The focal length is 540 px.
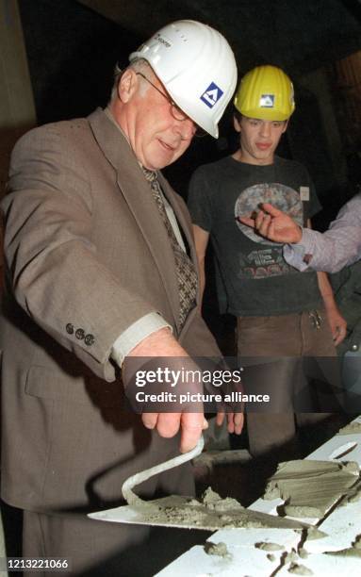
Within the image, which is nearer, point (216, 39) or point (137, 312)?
point (137, 312)

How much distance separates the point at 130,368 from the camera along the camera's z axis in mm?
914

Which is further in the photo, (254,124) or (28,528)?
(254,124)

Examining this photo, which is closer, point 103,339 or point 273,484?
point 103,339

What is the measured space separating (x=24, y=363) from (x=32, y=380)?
6 cm

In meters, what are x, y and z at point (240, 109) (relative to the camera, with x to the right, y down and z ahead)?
(0.30, -0.88, 2.65)

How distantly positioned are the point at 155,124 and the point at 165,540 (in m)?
1.58

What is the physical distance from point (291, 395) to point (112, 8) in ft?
10.2

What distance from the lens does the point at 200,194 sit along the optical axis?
2547 millimetres

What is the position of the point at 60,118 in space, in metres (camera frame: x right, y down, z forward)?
(-0.94, -1.34, 4.21)

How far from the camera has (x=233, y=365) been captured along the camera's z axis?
2.43 m

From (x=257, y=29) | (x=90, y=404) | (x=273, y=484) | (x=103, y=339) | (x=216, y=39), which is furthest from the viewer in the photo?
(x=257, y=29)

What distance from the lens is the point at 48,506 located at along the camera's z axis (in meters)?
1.31

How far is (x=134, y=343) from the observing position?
90 centimetres

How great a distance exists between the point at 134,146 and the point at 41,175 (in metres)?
0.42

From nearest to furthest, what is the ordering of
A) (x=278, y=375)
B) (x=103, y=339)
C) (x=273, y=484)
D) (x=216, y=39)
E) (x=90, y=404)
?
1. (x=103, y=339)
2. (x=273, y=484)
3. (x=90, y=404)
4. (x=216, y=39)
5. (x=278, y=375)

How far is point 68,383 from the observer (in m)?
1.27

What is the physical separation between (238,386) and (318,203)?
1217 mm

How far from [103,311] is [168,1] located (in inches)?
154

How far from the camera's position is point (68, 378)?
1.27 meters

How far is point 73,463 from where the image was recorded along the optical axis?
1309mm

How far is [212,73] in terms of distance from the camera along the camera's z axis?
5.11 feet

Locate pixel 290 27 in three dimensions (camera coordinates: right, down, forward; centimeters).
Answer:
(98, -231, 474)
